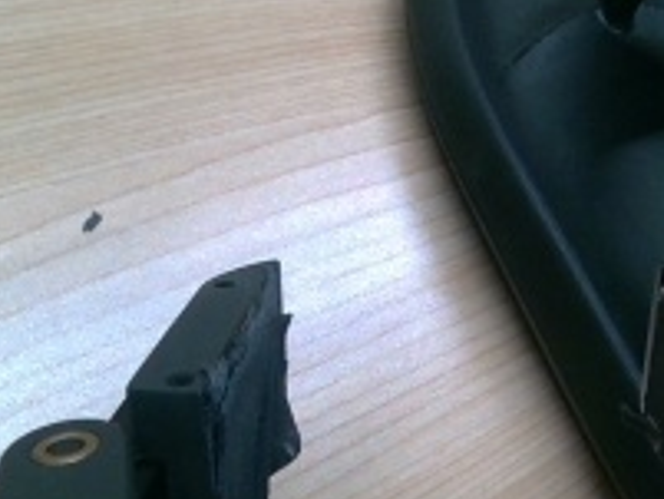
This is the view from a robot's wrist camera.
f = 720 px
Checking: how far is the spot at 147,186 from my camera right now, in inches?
It's 6.6 inches away.
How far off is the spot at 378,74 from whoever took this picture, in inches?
It's about 7.8 inches away.
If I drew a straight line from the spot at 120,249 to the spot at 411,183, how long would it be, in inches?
I'd say 2.9 inches.
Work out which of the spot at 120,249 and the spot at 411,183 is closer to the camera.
It's the spot at 120,249.
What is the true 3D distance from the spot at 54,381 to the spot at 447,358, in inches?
They're about 3.4 inches apart.
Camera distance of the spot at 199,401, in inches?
It's about 2.9 inches away.
